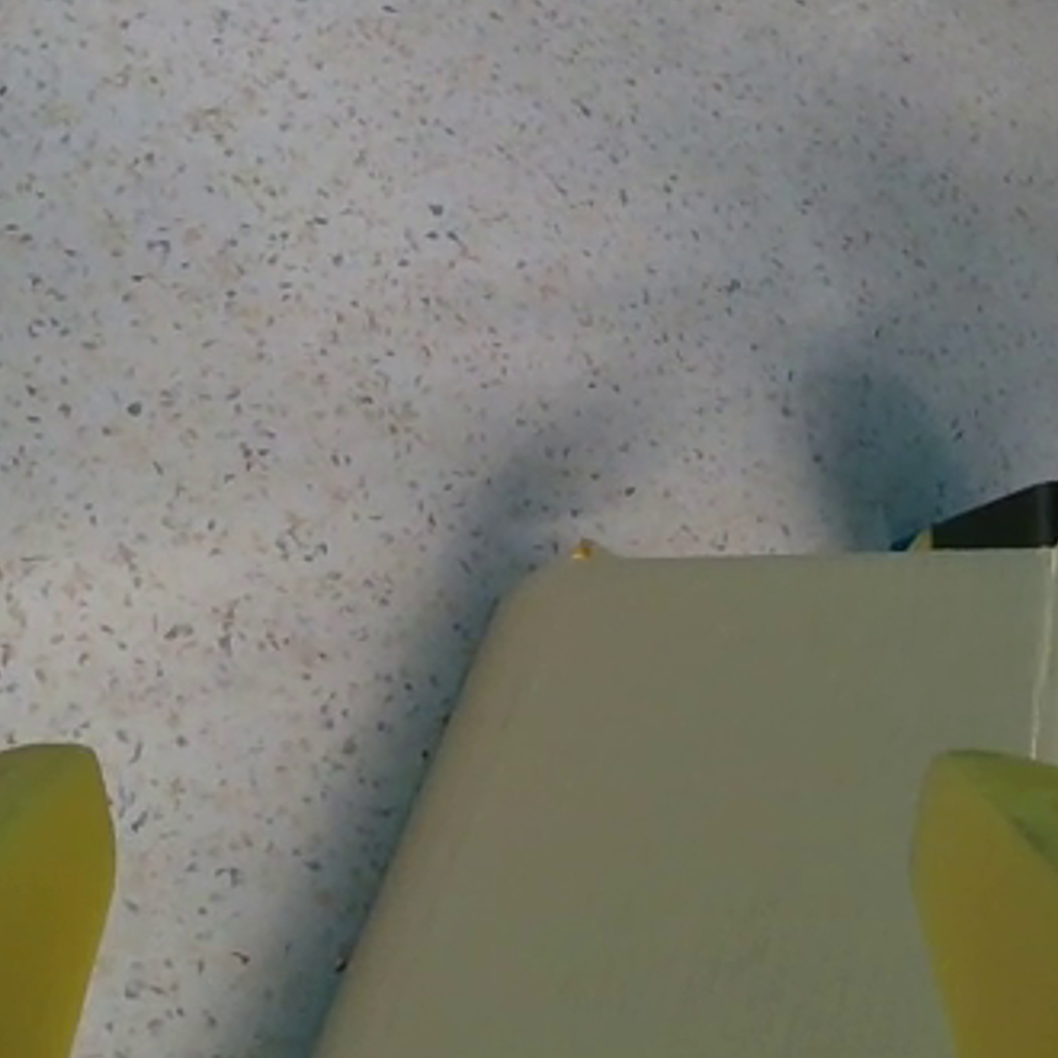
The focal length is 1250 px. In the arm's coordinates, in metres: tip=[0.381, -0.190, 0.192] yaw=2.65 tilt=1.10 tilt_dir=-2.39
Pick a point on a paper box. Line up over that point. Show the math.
Paper box: pixel (815, 838)
Where the gripper would land: (2, 967)
Error right in the picture ≈ 0.107 m
Error up in the picture ≈ 0.019 m
Picture right, in the arm's axes = (cos(yaw), sin(yaw)) = (cos(2.65), sin(2.65)) = (-0.882, 0.472)
Picture up, in the arm's axes = (-sin(yaw), cos(yaw)) = (-0.472, -0.882)
Move = error right × picture right + error up × picture up = 0.107 × (-0.882, 0.472) + 0.019 × (-0.472, -0.882) = (-0.103, 0.034) m
Goal = tip + move = (0.381, -0.190) + (-0.103, 0.034) = (0.278, -0.156) m
Length of the move = √((-0.103)² + 0.034²) = 0.108 m
Lined up to begin with (within 0.02 m)? 0.108 ≥ 0.02, so no
